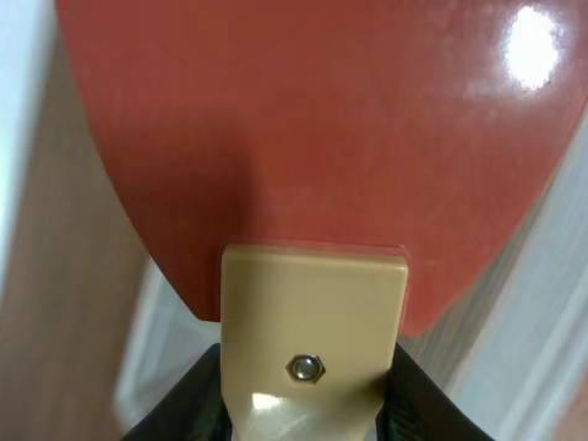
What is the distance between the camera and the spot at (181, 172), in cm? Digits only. 7.7
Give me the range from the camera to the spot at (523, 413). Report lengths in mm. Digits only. 249
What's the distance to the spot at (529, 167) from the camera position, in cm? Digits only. 7.4
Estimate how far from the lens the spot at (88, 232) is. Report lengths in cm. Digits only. 37.6
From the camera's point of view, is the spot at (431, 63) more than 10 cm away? no
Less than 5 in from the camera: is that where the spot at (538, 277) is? no
